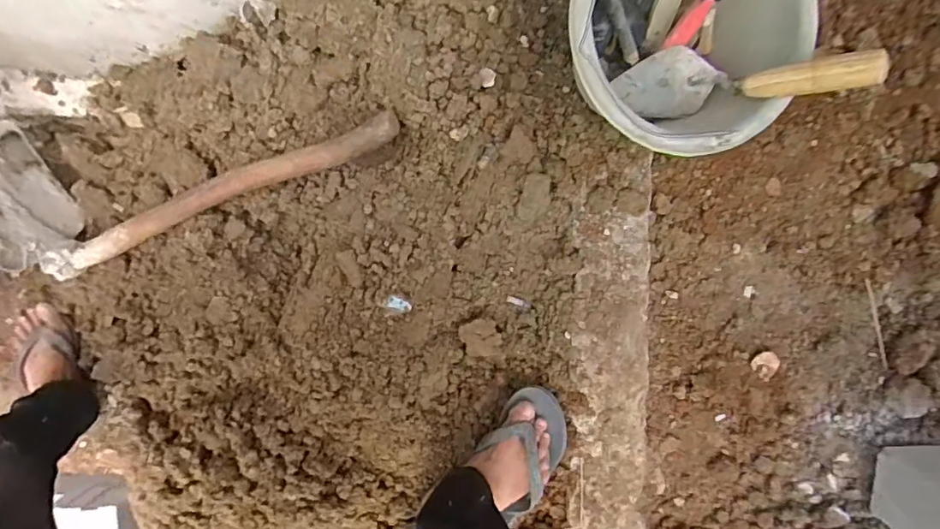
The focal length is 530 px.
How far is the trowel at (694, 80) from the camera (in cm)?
55.9
